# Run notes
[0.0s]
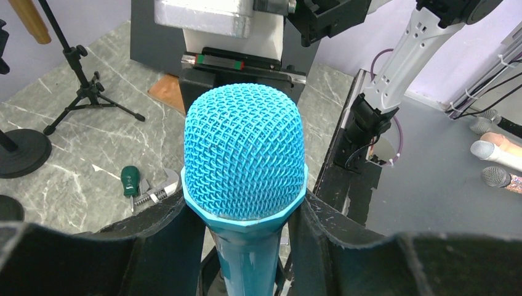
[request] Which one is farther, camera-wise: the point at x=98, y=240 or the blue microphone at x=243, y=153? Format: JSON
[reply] {"value": "blue microphone at x=243, y=153"}
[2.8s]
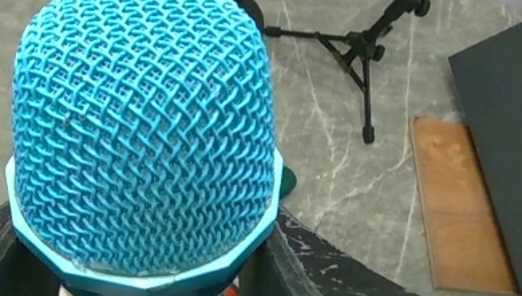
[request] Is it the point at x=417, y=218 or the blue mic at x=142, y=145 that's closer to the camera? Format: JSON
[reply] {"value": "blue mic at x=142, y=145"}
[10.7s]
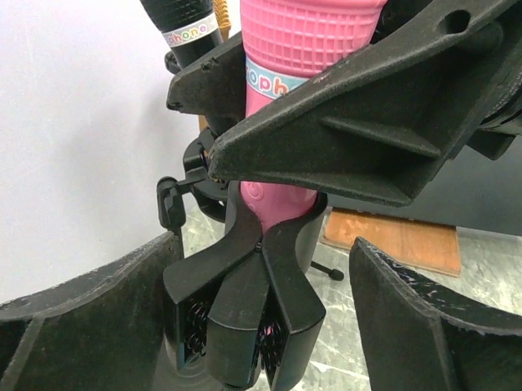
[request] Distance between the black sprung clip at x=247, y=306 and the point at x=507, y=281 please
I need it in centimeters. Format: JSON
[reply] {"value_cm": 58.9}
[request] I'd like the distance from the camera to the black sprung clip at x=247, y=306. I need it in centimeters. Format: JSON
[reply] {"value_cm": 11.2}
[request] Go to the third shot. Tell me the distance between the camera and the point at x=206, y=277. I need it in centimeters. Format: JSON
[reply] {"value_cm": 11.9}
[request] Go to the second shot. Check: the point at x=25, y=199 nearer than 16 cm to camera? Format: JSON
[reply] {"value": true}
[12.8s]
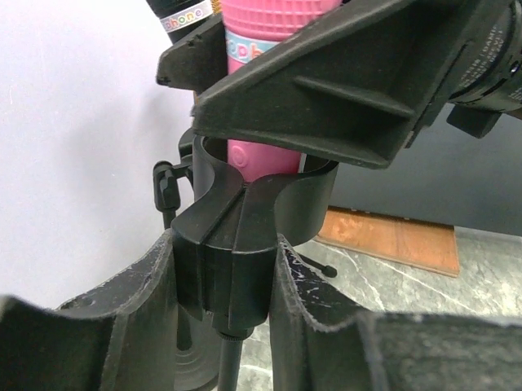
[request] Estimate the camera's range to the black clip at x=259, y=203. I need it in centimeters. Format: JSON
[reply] {"value_cm": 13.3}
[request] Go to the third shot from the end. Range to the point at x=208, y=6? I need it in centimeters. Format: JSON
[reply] {"value_cm": 8.8}
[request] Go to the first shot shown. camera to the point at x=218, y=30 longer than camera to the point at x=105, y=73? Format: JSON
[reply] {"value": false}
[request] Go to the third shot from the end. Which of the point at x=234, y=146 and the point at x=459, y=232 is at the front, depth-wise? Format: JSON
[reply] {"value": "point at x=234, y=146"}
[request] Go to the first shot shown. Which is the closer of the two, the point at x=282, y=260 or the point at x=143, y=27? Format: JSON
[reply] {"value": "point at x=282, y=260"}
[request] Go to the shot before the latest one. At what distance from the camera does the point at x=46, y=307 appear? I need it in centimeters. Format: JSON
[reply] {"value_cm": 7.5}
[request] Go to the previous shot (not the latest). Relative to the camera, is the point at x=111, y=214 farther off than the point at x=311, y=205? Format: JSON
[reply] {"value": true}
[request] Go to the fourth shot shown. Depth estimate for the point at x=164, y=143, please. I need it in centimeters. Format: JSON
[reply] {"value_cm": 55.6}
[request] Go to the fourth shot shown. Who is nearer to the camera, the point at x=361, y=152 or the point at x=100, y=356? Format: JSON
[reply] {"value": "point at x=100, y=356"}
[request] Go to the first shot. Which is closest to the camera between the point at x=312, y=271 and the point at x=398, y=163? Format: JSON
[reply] {"value": "point at x=312, y=271"}
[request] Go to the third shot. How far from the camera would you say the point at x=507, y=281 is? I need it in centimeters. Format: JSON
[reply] {"value_cm": 54.0}
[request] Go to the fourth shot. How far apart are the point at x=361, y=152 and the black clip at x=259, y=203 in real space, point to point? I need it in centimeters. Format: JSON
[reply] {"value_cm": 4.6}
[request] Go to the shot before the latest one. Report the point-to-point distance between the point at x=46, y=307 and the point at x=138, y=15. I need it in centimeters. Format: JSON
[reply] {"value_cm": 45.1}
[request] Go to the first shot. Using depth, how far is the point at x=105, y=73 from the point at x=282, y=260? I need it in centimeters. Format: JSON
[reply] {"value_cm": 62.3}
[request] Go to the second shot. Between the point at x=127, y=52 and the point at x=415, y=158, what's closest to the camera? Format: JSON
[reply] {"value": "point at x=127, y=52"}
